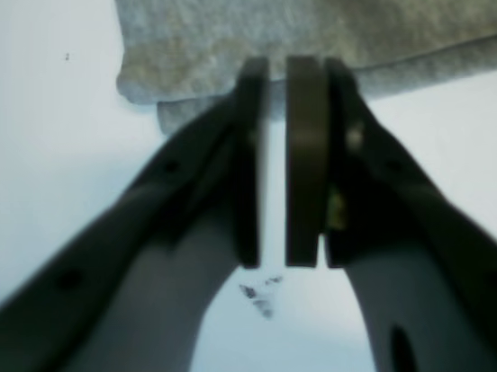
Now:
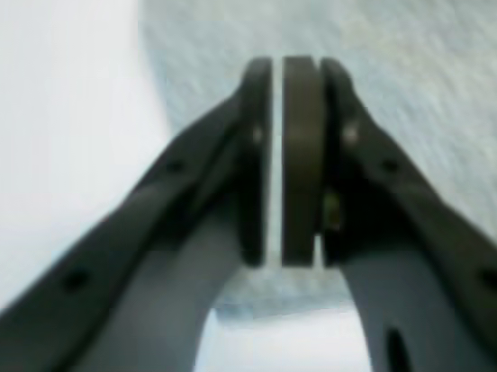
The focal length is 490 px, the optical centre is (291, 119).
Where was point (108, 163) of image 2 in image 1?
out of view
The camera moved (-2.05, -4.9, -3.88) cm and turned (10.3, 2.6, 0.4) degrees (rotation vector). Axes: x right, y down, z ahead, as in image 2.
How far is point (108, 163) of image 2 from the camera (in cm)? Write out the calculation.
Match in image 1: out of view, so can't triangulate
Estimated depth ≈ 24.1 cm
